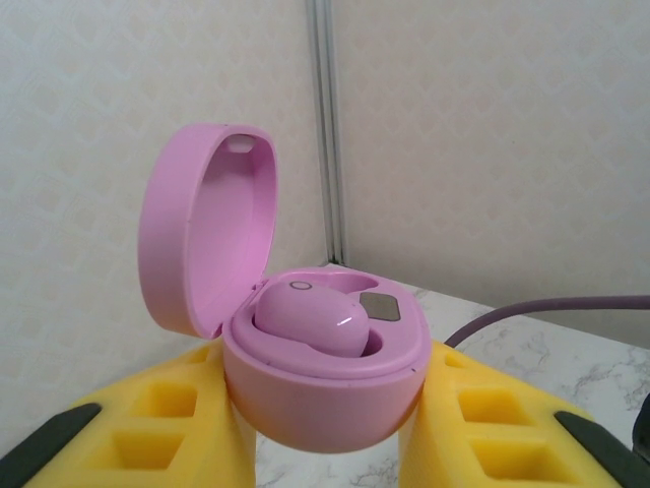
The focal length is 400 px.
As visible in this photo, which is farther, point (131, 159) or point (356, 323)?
point (131, 159)

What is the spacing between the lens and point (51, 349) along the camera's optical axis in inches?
19.42

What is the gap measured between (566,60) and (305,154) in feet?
1.538

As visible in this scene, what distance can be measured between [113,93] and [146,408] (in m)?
0.529

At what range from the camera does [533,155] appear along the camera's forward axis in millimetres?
638

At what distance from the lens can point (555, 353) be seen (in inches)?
22.98

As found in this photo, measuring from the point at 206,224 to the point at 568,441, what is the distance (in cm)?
7.2

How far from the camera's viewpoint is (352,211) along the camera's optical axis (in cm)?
90.3

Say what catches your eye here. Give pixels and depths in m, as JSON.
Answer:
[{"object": "pink case", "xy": [325, 397], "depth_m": 0.058}]

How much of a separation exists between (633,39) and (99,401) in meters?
0.699

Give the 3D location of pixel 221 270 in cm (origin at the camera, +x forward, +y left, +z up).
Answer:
(9.1, 2.3, -0.6)

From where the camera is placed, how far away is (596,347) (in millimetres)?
588

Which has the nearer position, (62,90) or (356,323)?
(356,323)

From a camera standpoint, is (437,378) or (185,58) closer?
(437,378)

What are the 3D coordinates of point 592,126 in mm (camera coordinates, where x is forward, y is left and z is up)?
(576, -397, 171)

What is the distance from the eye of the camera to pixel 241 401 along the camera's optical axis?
0.217ft

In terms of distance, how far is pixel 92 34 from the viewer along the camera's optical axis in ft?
1.499

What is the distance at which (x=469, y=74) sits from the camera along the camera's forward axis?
65.2cm
